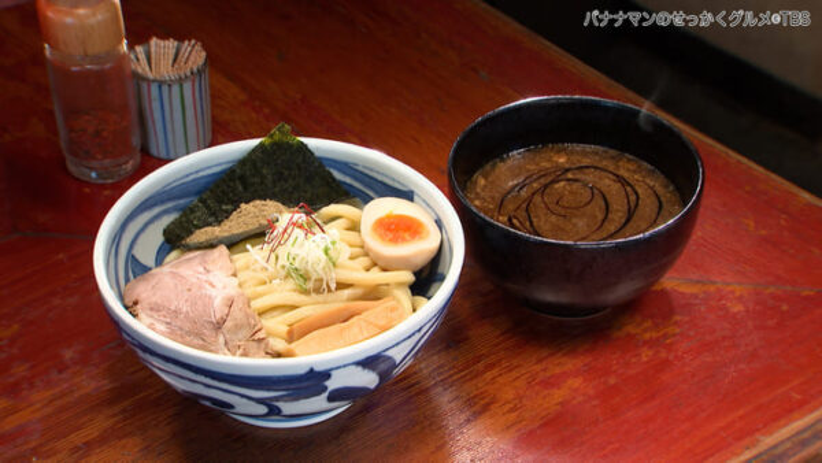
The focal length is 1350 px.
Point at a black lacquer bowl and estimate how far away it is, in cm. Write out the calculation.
Pixel: (577, 260)
Edges: (448, 162), (687, 241)
Size in pixels = √((687 − 448)² + (241 − 162)²) = 252 px
Real size ≈ 15.6 cm
Depth = focal length × real size / size in pixels = 1350 × 15.6 / 252 = 83.6 cm
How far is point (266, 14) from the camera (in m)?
1.174
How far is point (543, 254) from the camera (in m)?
0.806
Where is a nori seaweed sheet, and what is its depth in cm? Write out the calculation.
Pixel: (262, 181)
Edges: (163, 230), (321, 162)
Size in pixels = √((321 − 163)² + (230 − 162)²) = 172 px
Real size ≈ 10.9 cm
Depth = focal length × real size / size in pixels = 1350 × 10.9 / 172 = 85.6 cm
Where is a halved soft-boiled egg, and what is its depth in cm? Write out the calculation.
Pixel: (399, 233)
Edges: (363, 211), (433, 256)
Size in pixels = √((433 − 363)² + (256 − 211)²) = 83 px
Real size ≈ 5.1 cm
Depth = focal length × real size / size in pixels = 1350 × 5.1 / 83 = 83.0 cm
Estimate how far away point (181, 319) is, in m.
0.773
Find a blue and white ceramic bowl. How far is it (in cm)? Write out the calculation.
Pixel: (271, 377)
Edges: (96, 276), (444, 306)
Size in pixels = √((444 − 96)² + (306 − 276)²) = 349 px
Real size ≈ 19.4 cm
Depth = focal length × real size / size in pixels = 1350 × 19.4 / 349 = 75.0 cm
